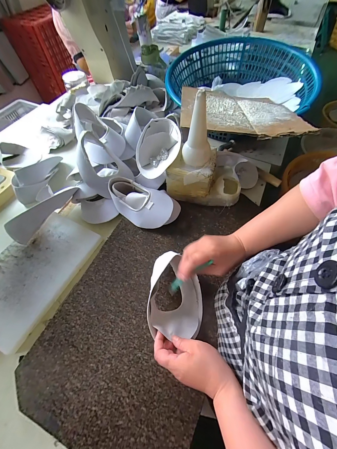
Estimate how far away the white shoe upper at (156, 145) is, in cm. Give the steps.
Endpoints: (171, 120), (143, 176)
Real span ≈ 17.0 cm
Span in pixels = √((171 − 143)² + (176 − 120)²) = 63 px
Focal length ≈ 200 px
Depth = focal length × real span ÷ span in pixels = 200 × 17.0 ÷ 63 = 54.0 cm
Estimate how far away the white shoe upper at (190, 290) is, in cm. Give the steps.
Endpoints: (171, 251), (171, 340)
Real span ≈ 18.8 cm
Span in pixels = 340 − 251 = 89 px
Depth = focal length × real span ÷ span in pixels = 200 × 18.8 ÷ 89 = 42.2 cm
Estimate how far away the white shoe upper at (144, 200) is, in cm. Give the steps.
Endpoints: (108, 188), (179, 213)
Real span ≈ 20.8 cm
Span in pixels = √((179 − 108)² + (213 − 188)²) = 75 px
Depth = focal length × real span ÷ span in pixels = 200 × 20.8 ÷ 75 = 55.5 cm
